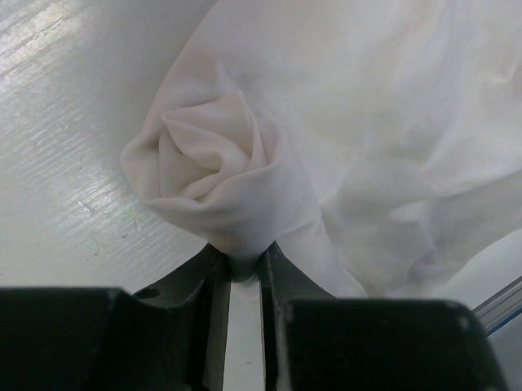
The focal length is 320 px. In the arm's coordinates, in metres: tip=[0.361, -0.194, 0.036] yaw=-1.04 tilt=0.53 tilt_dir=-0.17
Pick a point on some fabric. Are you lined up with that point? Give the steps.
Fabric: pixel (210, 163)
Going straight down, the gripper lands at: (247, 235)
Gap right in the picture ~ -0.012 m
Gap up in the picture ~ 0.030 m
Picture right, in the arm's axes = (cos(yaw), sin(yaw)) = (cos(-1.04), sin(-1.04)) = (0.506, -0.862)
Picture up, in the arm's axes = (-sin(yaw), cos(yaw)) = (0.862, 0.506)
Move = gap right * picture right + gap up * picture up = -0.012 * (0.506, -0.862) + 0.030 * (0.862, 0.506) = (0.020, 0.026) m
Target = tip + move = (0.361, -0.194) + (0.020, 0.026) = (0.381, -0.168) m
Length of the move = sqrt(0.020**2 + 0.026**2) = 0.033 m
Lined up (within 0.02 m)? 0.033 >= 0.02, so no
